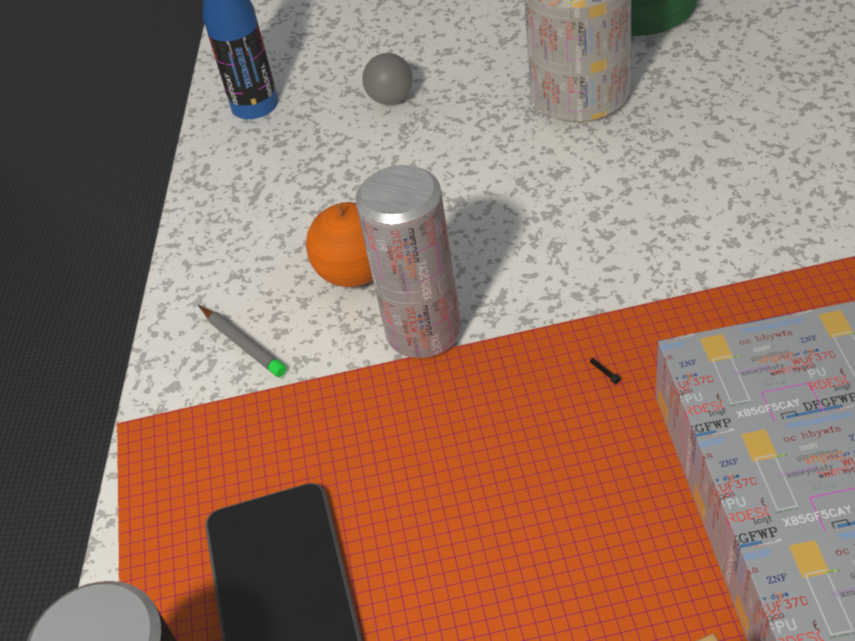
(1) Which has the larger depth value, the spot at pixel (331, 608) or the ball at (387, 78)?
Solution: The ball at (387, 78)
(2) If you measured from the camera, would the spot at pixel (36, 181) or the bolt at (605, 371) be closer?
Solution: The bolt at (605, 371)
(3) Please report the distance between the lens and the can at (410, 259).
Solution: 720 millimetres
